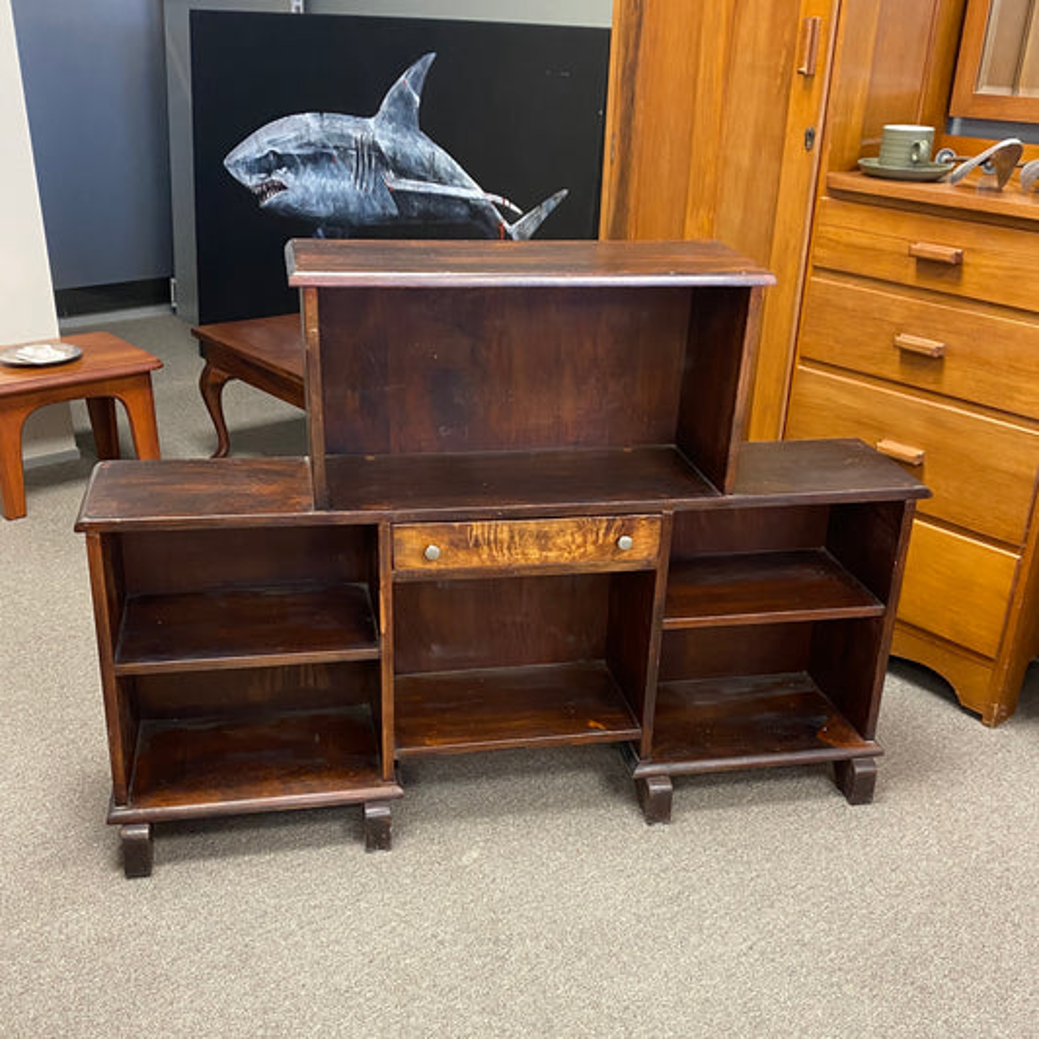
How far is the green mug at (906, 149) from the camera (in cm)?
244.3
